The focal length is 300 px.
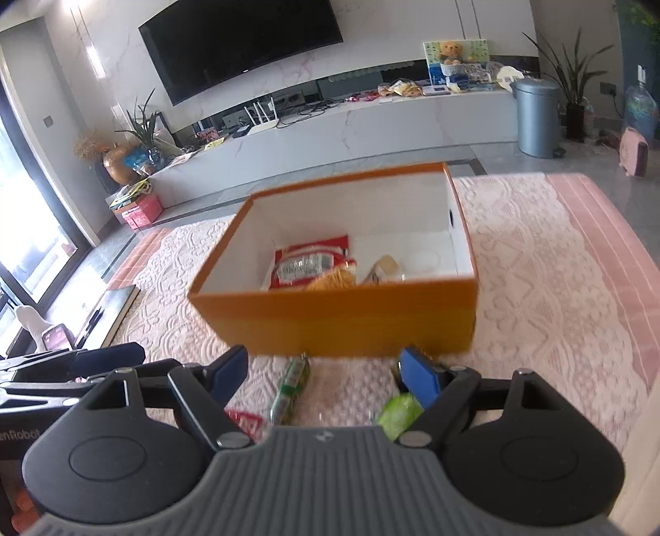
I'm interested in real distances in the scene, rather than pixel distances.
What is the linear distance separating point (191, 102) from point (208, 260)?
6.712 ft

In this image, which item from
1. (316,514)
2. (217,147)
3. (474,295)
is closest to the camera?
(316,514)

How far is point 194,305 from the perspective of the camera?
1.059ft

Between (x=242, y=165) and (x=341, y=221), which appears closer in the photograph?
(x=341, y=221)

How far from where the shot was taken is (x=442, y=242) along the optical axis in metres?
0.424

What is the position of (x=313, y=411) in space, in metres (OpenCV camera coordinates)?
(-0.015, 0.141, 0.306)

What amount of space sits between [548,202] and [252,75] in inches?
74.00

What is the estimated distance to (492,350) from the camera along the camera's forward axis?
11.48 inches

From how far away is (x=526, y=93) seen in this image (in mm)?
1063

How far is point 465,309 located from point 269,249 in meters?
0.344

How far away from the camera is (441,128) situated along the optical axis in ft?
4.854

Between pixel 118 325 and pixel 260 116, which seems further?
pixel 260 116

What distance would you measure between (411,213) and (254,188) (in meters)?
1.597

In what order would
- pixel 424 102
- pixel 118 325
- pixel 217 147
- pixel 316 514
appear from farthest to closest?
1. pixel 217 147
2. pixel 424 102
3. pixel 118 325
4. pixel 316 514

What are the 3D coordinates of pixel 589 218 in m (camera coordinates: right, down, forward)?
(0.431, -0.099, 0.365)

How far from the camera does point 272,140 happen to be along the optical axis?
1.696 metres

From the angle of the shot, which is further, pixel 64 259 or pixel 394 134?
pixel 64 259

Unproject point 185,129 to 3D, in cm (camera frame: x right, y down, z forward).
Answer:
(-107.4, -112.3, 195.1)

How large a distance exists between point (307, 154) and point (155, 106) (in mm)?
1295

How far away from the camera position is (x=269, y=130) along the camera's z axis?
164.9 centimetres

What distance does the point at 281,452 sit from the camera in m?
0.051

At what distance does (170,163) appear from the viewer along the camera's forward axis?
1961 millimetres

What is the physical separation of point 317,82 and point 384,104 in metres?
0.517
